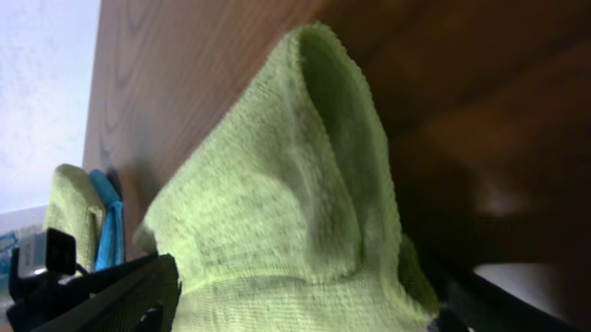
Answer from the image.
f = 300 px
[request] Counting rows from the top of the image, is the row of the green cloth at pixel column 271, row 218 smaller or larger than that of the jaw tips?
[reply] smaller
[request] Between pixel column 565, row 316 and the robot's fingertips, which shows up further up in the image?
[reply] the robot's fingertips
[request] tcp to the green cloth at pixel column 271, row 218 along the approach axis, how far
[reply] 3.1 cm
